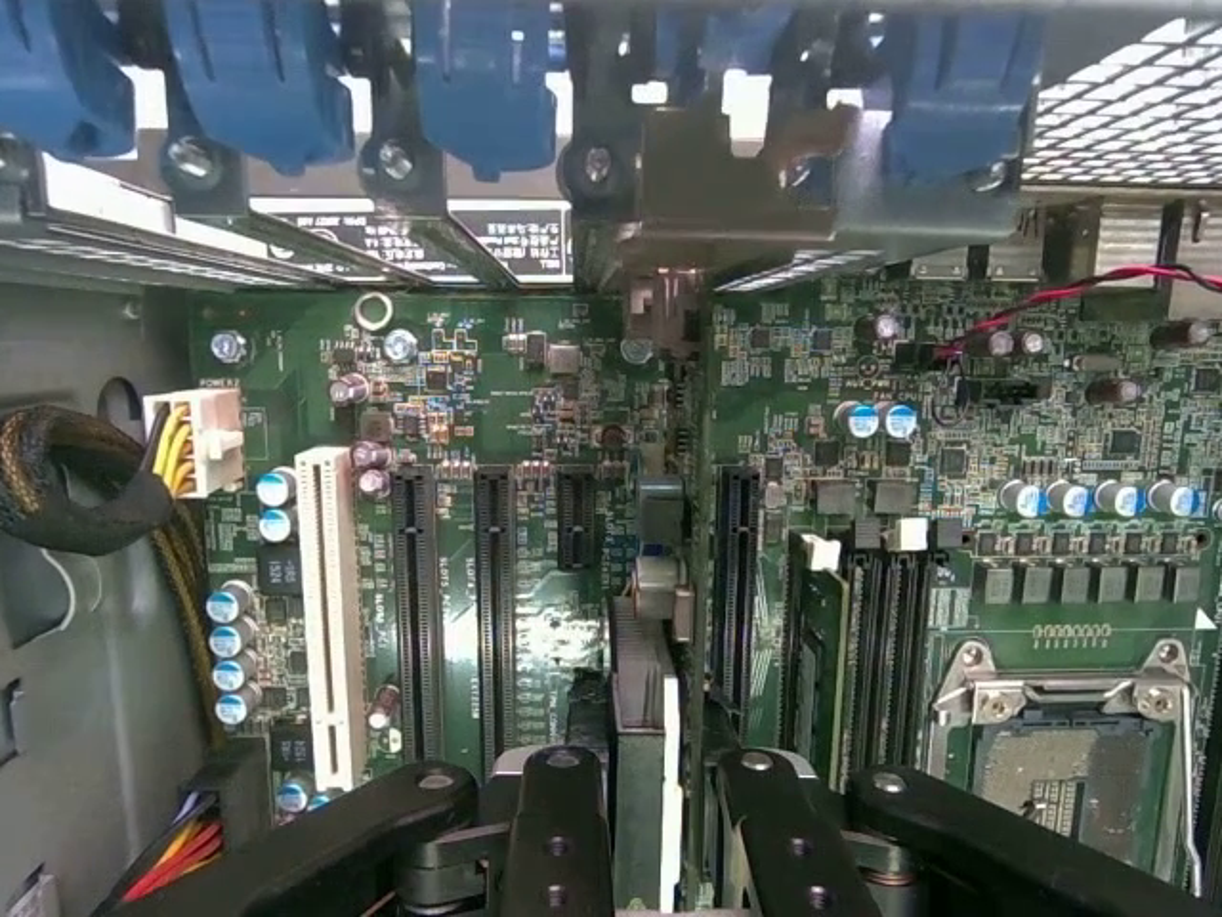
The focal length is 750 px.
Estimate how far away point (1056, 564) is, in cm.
20.0
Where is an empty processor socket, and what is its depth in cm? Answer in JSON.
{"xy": [1062, 738], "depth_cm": 20.8}
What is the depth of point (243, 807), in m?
0.19
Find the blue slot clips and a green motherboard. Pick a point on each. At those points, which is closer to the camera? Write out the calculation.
Blue slot clips: at (480, 79), depth ≈ 6.4 cm
Green motherboard: at (480, 383), depth ≈ 18.9 cm
Comparison: 6.4 < 18.9
Closer to the camera: blue slot clips
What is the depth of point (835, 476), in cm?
19.6
